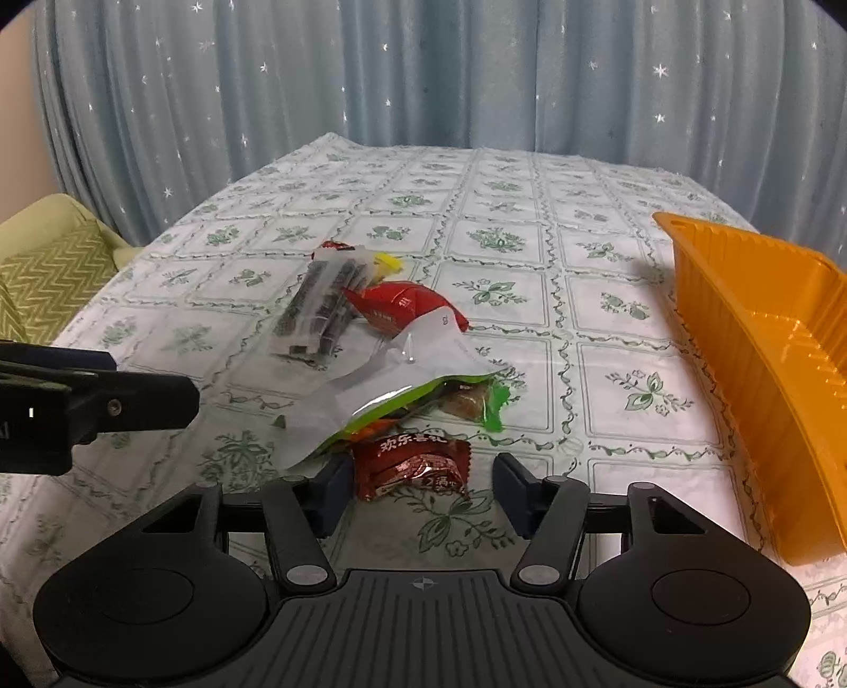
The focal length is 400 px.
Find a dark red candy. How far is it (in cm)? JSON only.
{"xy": [413, 469], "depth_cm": 15.8}
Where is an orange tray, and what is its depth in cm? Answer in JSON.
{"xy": [752, 339], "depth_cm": 13.0}
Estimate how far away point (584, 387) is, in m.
0.20
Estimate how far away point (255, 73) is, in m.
0.64
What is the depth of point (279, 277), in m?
0.31
